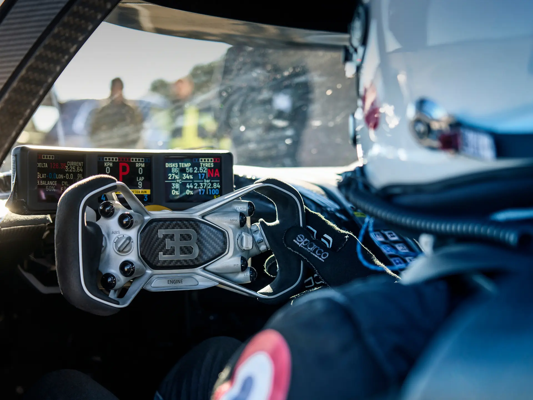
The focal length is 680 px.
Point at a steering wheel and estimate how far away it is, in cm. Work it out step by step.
Location: (168, 245)
Opposite edges: (55, 249), (305, 224)
Span in the image = √((305 − 55)² + (249 − 224)²) = 251 px
Actual span ≈ 29.3 cm
Depth = focal length × actual span / span in the image = 680 × 29.3 / 251 = 79.4 cm
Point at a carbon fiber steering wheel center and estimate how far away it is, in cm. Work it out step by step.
Location: (180, 243)
Opposite edges: (139, 244), (226, 243)
Span in the image = √((226 − 139)² + (244 − 243)²) = 87 px
Actual span ≈ 10.3 cm
Depth = focal length × actual span / span in the image = 680 × 10.3 / 87 = 80.5 cm
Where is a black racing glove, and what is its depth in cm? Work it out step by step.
Location: (329, 250)
Opposite edges: (289, 228), (396, 277)
Span in the image = √((396 − 289)² + (277 − 228)²) = 118 px
Actual span ≈ 13.1 cm
Depth = focal length × actual span / span in the image = 680 × 13.1 / 118 = 75.5 cm
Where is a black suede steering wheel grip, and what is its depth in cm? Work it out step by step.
Location: (89, 248)
Opposite edges: (77, 182), (85, 310)
Span in the image = √((85 − 77)² + (310 − 182)²) = 128 px
Actual span ≈ 13.1 cm
Depth = focal length × actual span / span in the image = 680 × 13.1 / 128 = 69.6 cm
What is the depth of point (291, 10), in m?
1.087
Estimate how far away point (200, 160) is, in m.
0.929
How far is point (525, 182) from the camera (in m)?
0.534
